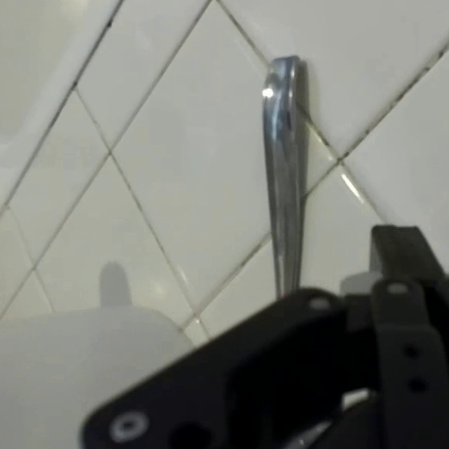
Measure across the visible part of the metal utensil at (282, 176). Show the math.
Actual size: about 1.6 cm
Edge pixels: (267, 176), (305, 176)
Size in pixels = 305 - 267 = 38 px
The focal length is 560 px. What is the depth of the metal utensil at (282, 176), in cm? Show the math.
Distance = focal length * actual size / size in pixels = 560 * 1.6 / 38 = 23.6 cm
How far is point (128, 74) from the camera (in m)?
0.310
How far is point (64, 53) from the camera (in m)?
0.350
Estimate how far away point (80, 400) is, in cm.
24.5
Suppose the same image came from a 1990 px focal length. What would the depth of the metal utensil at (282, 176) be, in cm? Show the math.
Distance = focal length * actual size / size in pixels = 1990 * 1.6 / 38 = 83.8 cm
